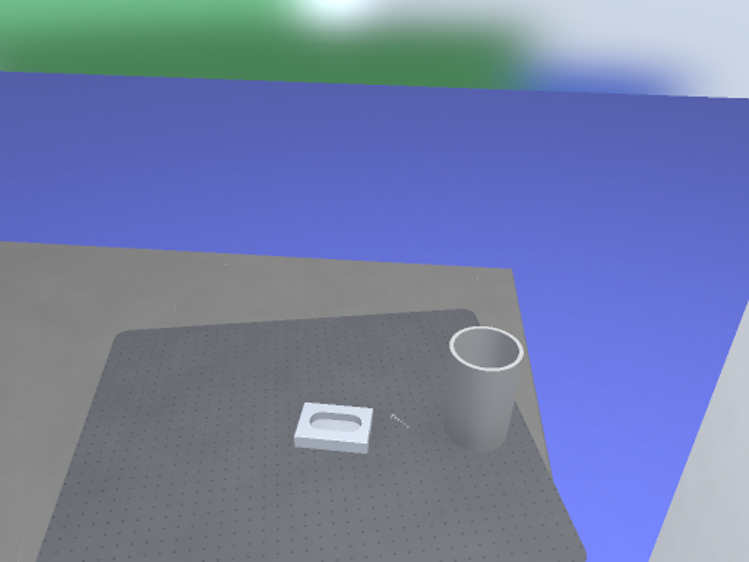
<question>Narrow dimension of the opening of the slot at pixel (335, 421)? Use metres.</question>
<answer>0.022</answer>
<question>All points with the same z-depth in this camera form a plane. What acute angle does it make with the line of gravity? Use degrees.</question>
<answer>32</answer>
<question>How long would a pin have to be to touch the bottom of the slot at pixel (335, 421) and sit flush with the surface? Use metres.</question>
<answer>0.009</answer>
